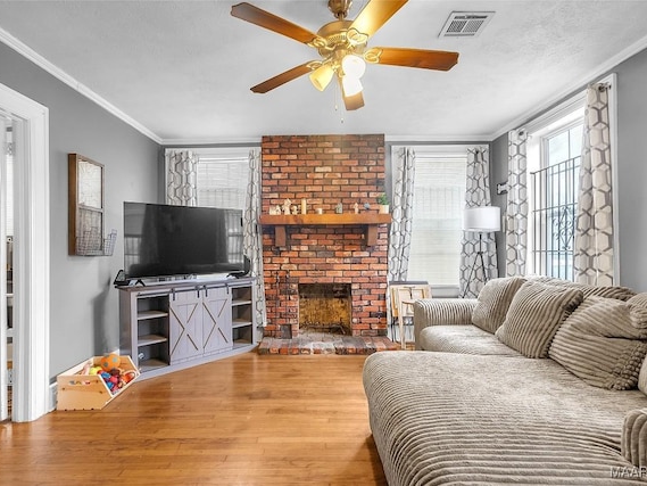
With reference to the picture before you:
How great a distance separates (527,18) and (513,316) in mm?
1819

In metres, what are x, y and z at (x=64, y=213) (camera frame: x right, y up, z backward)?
(-1.99, 0.23, -2.72)

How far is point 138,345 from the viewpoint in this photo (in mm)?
3179

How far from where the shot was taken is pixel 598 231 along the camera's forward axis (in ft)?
8.55

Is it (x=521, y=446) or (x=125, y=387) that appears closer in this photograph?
(x=521, y=446)

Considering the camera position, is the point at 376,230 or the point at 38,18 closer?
the point at 38,18

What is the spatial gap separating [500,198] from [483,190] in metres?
0.21

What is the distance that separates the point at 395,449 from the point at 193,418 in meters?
1.68

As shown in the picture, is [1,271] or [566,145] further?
[566,145]

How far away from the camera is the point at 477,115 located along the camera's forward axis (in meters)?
3.69

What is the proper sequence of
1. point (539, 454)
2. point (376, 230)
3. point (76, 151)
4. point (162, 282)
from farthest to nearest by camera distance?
point (376, 230) → point (162, 282) → point (76, 151) → point (539, 454)

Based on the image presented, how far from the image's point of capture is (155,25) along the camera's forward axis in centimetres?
210

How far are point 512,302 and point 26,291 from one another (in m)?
3.32

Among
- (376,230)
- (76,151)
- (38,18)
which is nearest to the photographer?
(38,18)

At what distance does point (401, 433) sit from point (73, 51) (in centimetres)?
297

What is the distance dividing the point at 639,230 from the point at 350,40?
225 centimetres

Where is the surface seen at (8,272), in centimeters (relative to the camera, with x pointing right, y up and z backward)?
(-263, -25, -295)

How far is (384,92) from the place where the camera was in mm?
3096

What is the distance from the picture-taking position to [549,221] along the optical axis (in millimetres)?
3575

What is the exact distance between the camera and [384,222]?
13.6 ft

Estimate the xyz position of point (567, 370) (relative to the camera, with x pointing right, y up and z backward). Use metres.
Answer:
(1.26, -0.65, -1.85)

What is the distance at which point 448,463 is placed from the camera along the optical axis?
101 centimetres

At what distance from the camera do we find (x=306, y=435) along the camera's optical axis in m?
2.17
